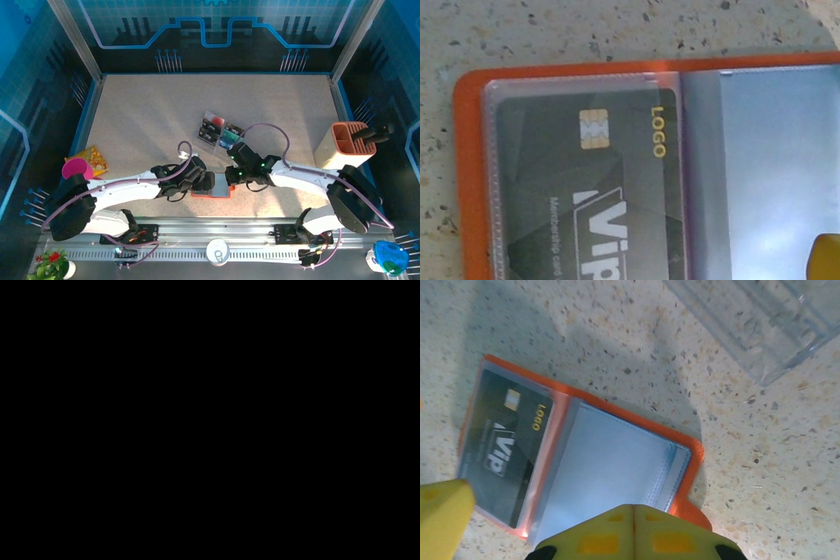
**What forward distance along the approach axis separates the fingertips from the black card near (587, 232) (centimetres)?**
2.6 cm

